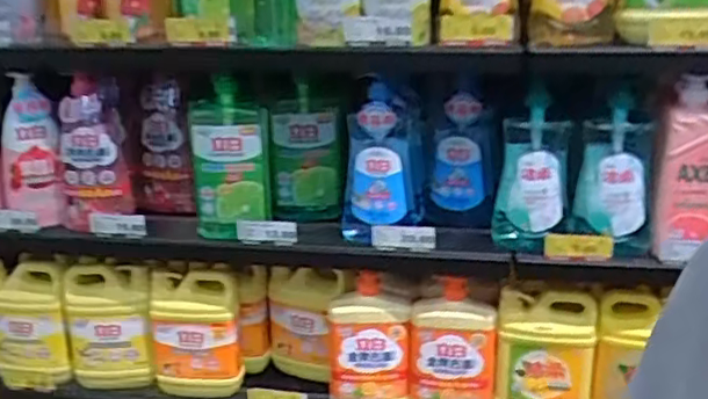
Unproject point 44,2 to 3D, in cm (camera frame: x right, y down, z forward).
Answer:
(-44.8, -28.5, 104.3)

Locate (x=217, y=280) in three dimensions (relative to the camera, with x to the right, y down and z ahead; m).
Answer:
(-0.231, 0.136, 1.217)

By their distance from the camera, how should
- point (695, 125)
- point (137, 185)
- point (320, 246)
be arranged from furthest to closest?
point (137, 185) > point (320, 246) > point (695, 125)

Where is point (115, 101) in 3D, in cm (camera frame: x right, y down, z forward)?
(-39.2, -16.1, 118.3)

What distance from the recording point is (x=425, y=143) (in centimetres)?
110.3

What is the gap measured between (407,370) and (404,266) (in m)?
0.189

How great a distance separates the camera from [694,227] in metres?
0.995

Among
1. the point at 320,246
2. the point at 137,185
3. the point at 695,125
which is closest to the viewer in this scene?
the point at 695,125

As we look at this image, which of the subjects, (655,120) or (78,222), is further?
(78,222)

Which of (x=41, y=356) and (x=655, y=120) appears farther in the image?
(x=41, y=356)

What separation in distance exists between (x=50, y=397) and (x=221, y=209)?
535 millimetres

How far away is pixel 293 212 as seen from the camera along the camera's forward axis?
1159 mm

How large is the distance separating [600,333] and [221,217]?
2.002 ft

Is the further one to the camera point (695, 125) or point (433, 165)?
point (433, 165)

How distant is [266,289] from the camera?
4.184ft

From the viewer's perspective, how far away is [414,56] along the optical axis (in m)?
0.935

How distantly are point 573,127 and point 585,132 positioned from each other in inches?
1.16

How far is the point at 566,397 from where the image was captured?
3.739 feet

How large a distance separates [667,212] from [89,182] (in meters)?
0.874

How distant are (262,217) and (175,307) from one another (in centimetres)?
22.9

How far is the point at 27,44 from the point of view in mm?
1132

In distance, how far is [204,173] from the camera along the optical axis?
3.595 feet

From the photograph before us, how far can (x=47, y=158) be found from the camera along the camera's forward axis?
1164 millimetres
